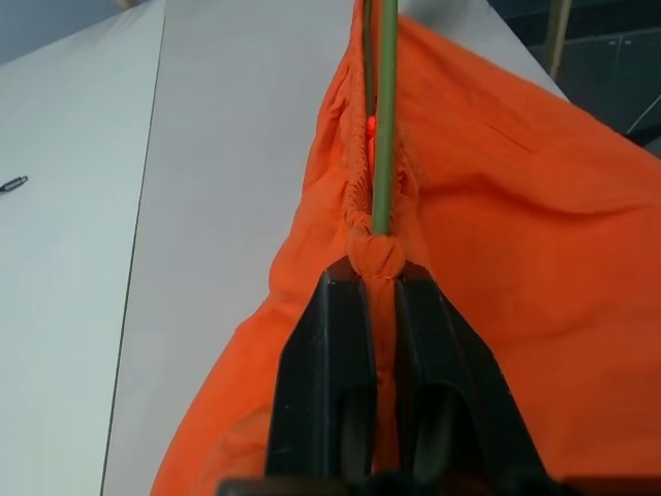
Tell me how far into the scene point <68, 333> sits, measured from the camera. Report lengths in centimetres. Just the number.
31.3
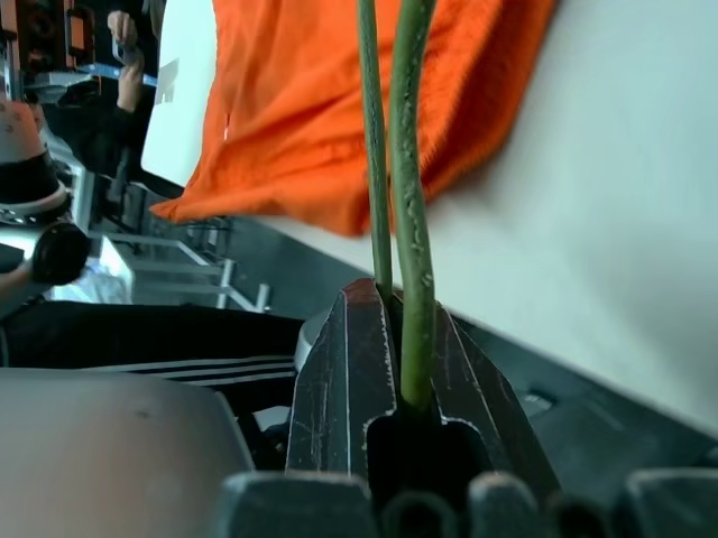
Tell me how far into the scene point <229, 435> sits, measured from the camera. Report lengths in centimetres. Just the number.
28.0
